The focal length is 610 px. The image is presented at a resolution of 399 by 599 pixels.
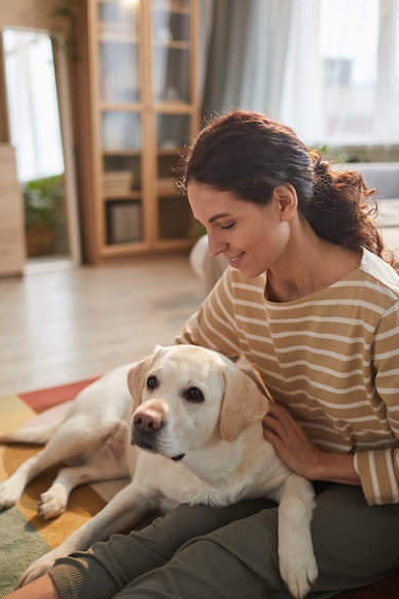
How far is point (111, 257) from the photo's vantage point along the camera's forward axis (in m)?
5.21

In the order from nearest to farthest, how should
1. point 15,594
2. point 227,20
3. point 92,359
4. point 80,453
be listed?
point 15,594 → point 80,453 → point 92,359 → point 227,20

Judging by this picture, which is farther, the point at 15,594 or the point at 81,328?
the point at 81,328

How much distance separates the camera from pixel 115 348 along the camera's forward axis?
2947 mm

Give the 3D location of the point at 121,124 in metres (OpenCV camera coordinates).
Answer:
(-0.65, -1.46, 5.07)

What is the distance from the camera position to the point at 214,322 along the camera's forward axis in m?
1.59

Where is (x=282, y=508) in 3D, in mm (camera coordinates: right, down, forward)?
(165, 417, 1222)

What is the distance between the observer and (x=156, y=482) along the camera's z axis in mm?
1385

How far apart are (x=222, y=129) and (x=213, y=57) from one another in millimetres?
4306

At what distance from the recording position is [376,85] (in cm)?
400

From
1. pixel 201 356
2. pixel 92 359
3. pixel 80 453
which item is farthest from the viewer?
pixel 92 359

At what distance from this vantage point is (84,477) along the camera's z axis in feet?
5.63

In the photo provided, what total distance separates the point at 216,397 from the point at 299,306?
271mm

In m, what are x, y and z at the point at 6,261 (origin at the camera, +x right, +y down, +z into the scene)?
(-1.46, -0.29, 4.61)

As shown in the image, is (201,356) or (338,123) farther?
(338,123)

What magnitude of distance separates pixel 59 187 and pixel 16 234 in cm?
69

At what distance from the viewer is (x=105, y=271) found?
193 inches

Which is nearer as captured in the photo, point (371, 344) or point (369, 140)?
point (371, 344)

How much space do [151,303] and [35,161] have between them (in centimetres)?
191

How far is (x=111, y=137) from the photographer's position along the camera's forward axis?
5.05 metres

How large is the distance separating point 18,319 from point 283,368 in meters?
2.43

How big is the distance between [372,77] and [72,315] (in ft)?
8.22

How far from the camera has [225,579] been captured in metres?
1.09
